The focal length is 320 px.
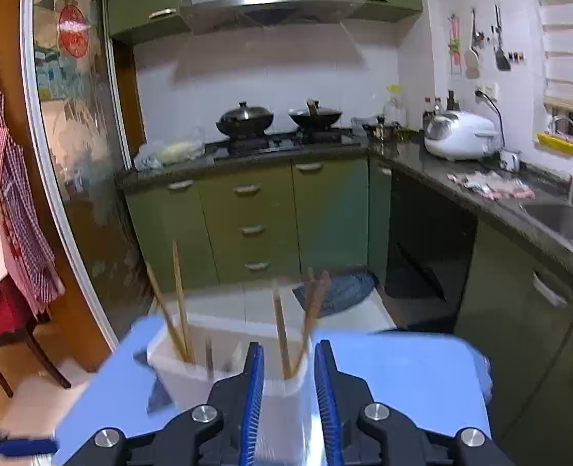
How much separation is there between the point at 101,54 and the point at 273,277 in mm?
1635

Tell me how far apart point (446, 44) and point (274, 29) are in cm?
105.1

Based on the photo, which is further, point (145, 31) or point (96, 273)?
point (145, 31)

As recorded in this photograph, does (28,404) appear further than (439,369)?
Yes

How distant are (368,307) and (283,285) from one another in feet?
1.708

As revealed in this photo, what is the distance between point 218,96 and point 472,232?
169.1 cm

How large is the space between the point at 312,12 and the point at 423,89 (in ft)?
2.608

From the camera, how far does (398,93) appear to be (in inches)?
75.59

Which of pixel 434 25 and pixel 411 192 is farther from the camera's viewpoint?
pixel 434 25

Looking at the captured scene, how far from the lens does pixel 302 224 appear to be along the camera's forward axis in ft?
5.607

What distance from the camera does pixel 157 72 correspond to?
69.51 inches

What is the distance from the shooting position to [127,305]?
1.409 metres

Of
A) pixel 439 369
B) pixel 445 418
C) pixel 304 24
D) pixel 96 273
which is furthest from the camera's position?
pixel 304 24

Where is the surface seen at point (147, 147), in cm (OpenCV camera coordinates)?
(-80.6, -52.1, 170.2)

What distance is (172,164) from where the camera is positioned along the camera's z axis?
1.646 metres

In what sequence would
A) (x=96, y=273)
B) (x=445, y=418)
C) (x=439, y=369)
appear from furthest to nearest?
(x=96, y=273), (x=439, y=369), (x=445, y=418)

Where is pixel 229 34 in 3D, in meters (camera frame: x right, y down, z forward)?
(-0.356, -1.288, 1.728)

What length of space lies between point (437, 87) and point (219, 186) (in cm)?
134.4

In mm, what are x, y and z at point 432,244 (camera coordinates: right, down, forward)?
(523, 30, 1057)

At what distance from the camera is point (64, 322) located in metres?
1.162

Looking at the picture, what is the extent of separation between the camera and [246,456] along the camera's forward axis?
61mm

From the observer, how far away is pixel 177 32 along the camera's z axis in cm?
163.6

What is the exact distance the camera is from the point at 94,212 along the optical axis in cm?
122.7
